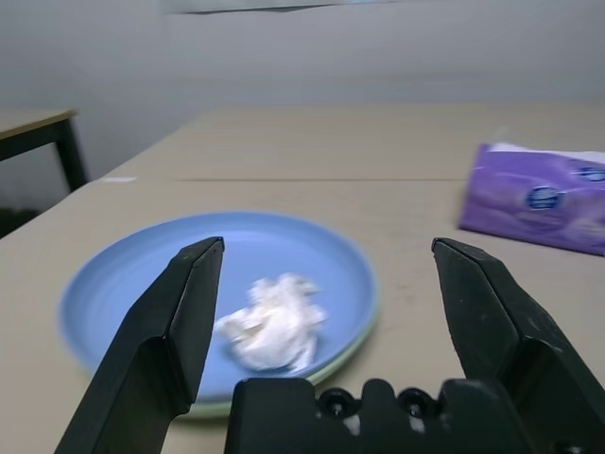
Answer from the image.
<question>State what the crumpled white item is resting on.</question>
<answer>The crumpled white item is resting on the blue plate.</answer>
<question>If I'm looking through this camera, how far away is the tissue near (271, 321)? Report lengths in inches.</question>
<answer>Approximately 7.3 inches.</answer>
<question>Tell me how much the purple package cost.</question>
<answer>I can't tell the package's price from the photo.</answer>
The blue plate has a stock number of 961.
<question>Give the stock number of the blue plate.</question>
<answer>The blue plate's stock number is 961.</answer>
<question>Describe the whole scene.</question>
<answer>A light-coloured table holds a round blue plate with a crumpled white tissue on it, and a purple soft package lies to the right. Two dark gripper fingers reach in from the bottom of the view. A pale wall is in the background, with part of another table at the left.</answer>
